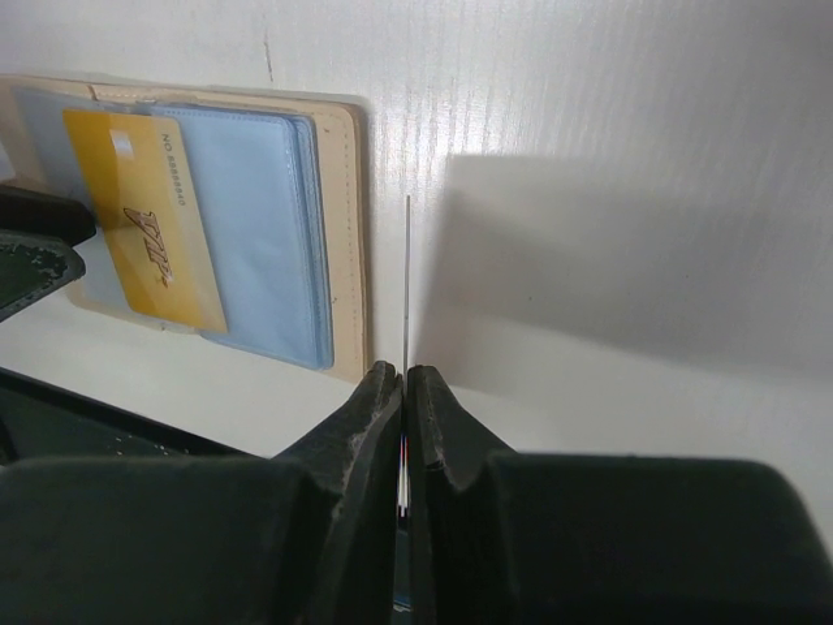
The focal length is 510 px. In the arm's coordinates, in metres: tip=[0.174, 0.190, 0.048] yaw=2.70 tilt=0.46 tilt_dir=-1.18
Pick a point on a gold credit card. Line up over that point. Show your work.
Gold credit card: pixel (143, 235)
Going straight down, the gripper lands at: (442, 310)
Gap right in the picture ≈ -0.123 m
Gap up in the picture ≈ 0.013 m
Picture right, in the arm's axes = (cos(yaw), sin(yaw)) = (cos(2.70), sin(2.70)) = (-0.904, 0.427)
Picture up, in the arm's axes = (-sin(yaw), cos(yaw)) = (-0.427, -0.904)
Move = gap right * picture right + gap up * picture up = -0.123 * (-0.904, 0.427) + 0.013 * (-0.427, -0.904) = (0.106, -0.064) m
New position = tip + move = (0.174, 0.190) + (0.106, -0.064) = (0.280, 0.126) m
Length of the move = sqrt(0.106^2 + (-0.064)^2) = 0.124 m
Lined up to begin with (within 0.02 m)? 0.124 >= 0.02, so no
